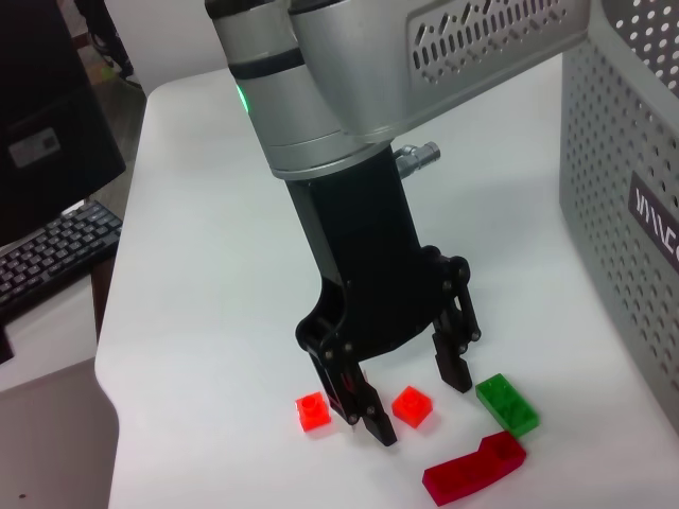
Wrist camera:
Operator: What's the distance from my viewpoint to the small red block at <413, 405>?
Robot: ~33.7cm.
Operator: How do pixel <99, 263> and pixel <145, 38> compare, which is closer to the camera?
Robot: Pixel <145, 38>.
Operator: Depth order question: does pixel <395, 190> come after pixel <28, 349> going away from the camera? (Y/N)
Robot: N.
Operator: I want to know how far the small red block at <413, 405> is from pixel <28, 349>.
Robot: ~54.6cm.
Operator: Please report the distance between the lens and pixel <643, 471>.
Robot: ~29.7cm.
